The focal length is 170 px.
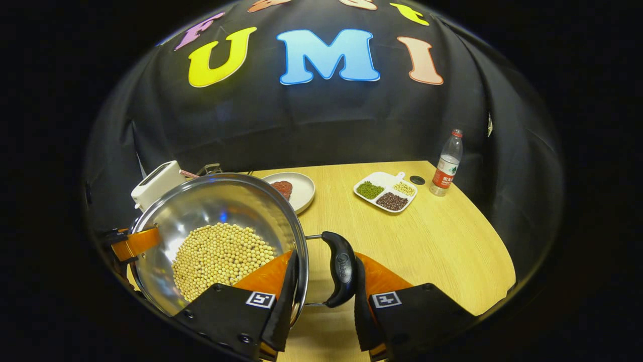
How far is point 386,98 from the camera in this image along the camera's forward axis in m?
0.47

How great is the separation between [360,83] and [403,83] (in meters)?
0.17

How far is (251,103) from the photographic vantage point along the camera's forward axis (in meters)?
0.47

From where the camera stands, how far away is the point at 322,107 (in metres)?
0.50

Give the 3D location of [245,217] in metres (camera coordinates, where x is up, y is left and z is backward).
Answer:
(-0.054, 0.111, -0.211)

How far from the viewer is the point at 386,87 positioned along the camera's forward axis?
0.44 metres

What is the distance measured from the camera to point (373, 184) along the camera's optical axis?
456 mm

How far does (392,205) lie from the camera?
0.36 m

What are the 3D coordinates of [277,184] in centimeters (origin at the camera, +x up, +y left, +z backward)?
(0.1, 12.8, -44.9)

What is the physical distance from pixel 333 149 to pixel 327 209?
11.80 inches

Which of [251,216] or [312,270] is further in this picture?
[312,270]

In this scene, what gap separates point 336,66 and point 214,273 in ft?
2.15

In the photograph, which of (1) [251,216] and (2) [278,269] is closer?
(2) [278,269]

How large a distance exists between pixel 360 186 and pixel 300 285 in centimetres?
38.0

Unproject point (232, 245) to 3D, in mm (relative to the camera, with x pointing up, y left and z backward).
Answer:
(-93, 121, -179)

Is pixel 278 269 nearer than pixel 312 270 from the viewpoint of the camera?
Yes

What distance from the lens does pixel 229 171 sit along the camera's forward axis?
0.64 metres

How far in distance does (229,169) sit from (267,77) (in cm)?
46.7

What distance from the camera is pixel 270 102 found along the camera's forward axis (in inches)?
18.78

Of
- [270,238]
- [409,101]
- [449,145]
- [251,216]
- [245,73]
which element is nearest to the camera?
[270,238]

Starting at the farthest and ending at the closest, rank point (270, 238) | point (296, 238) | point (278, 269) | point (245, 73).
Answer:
point (245, 73)
point (270, 238)
point (296, 238)
point (278, 269)

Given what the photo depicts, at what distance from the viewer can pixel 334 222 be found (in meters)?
0.36

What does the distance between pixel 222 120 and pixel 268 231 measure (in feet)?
1.86
